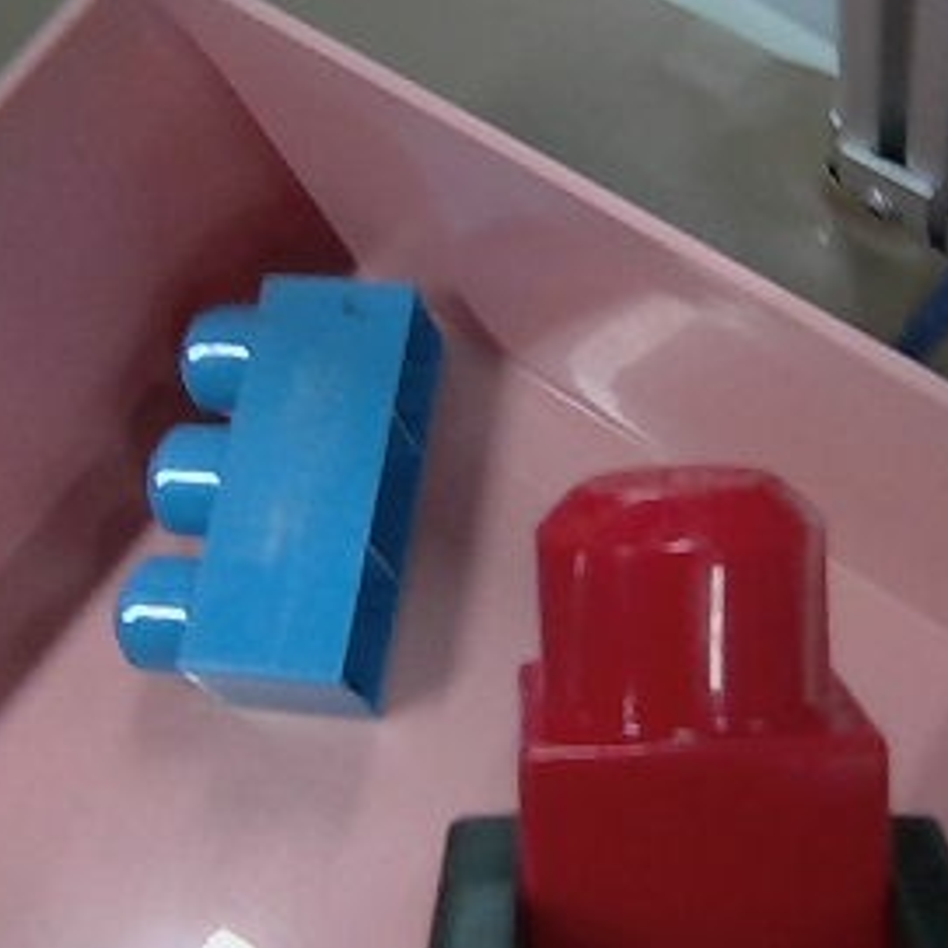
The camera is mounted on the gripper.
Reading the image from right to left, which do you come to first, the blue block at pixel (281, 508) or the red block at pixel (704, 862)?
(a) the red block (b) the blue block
a
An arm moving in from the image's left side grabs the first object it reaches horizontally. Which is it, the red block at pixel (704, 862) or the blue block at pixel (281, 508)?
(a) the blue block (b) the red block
a
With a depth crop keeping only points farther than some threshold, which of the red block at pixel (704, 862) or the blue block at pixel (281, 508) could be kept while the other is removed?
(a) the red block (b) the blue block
b
